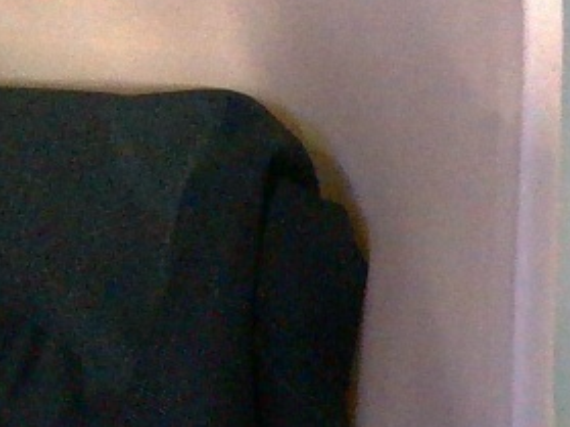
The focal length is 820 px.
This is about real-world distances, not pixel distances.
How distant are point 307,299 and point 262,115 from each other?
0.148ft

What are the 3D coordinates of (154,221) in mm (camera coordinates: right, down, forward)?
(-30, 2, 194)

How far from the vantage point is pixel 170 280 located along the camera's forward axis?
0.555ft

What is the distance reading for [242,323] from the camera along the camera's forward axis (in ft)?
0.530

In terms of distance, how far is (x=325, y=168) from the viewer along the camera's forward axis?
18.6cm

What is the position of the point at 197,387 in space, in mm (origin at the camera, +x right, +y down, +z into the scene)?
(-17, 33, 153)

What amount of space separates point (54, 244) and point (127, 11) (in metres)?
0.057

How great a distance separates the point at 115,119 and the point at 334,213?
2.38 inches

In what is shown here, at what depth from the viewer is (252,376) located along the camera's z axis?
15.9 centimetres

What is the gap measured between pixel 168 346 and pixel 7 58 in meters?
0.091

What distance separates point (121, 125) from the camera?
0.201 meters

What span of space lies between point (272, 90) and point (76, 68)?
2.01 inches

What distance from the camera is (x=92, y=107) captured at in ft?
0.673

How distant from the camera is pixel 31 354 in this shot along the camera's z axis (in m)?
0.209

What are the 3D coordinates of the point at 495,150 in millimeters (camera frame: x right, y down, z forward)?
(20, -6, 75)

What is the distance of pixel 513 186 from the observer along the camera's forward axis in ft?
0.222

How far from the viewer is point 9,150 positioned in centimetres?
20.5
